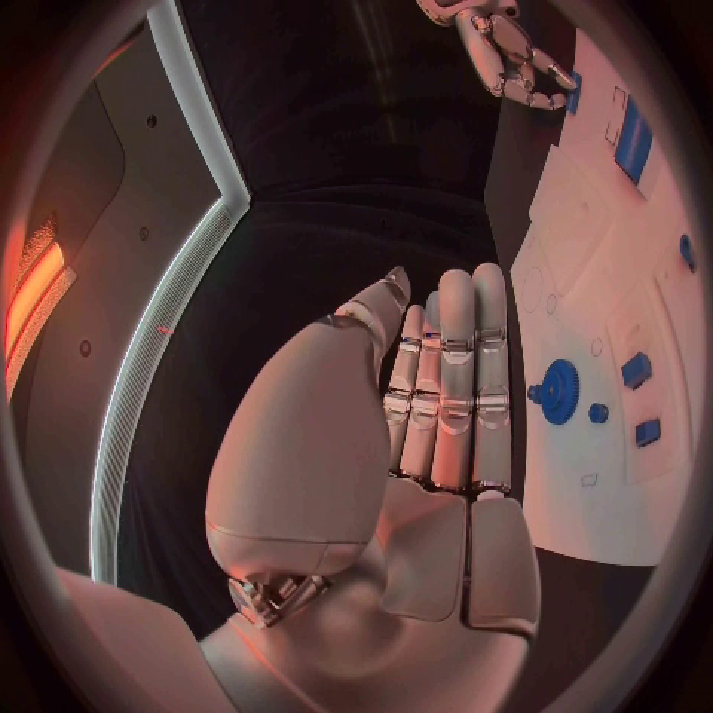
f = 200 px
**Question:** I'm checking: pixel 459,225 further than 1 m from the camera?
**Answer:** no

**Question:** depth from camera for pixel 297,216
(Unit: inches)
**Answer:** 37.6 in

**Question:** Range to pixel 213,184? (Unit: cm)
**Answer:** 110.2 cm

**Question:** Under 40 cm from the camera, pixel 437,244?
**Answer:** no

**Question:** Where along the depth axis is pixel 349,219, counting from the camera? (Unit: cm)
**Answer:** 80.6 cm

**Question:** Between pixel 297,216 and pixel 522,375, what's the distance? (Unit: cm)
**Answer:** 110.8 cm

